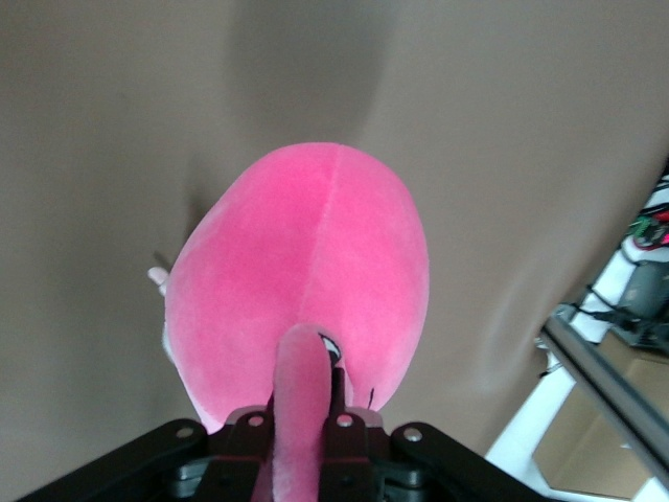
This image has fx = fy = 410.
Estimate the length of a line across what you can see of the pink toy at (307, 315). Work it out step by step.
Real size ≈ 12.2 cm
Endpoints: (193, 232), (399, 383)
Apparent size = √((399 - 193)² + (383 - 232)²) = 255 px
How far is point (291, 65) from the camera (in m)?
0.424
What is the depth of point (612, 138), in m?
0.490
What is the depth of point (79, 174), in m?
0.472
